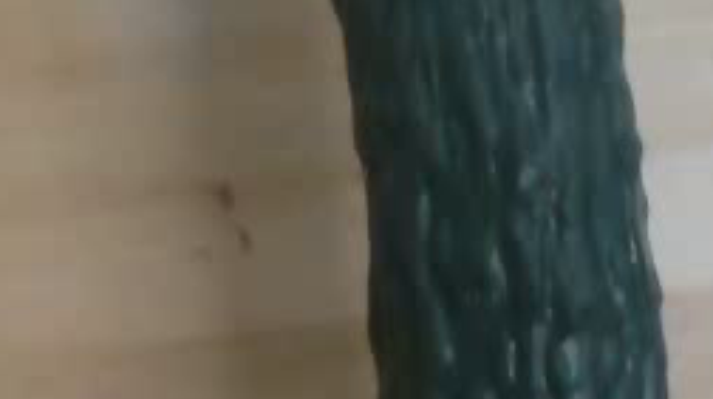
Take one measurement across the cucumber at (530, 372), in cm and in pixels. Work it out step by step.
True span ≈ 2.8 cm
Endpoints: (380, 386), (662, 360)
Span in pixels = √((662 - 380)² + (386 - 360)²) = 283 px
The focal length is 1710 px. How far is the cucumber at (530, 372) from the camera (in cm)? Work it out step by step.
Distance = focal length · true span / span in pixels = 1710 · 2.8 / 283 = 16.9 cm
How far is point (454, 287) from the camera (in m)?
0.166
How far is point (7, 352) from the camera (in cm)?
26.8
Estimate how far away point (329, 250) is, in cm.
26.9
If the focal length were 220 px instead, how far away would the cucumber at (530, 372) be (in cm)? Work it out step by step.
Distance = focal length · true span / span in pixels = 220 · 2.8 / 283 = 2.2 cm
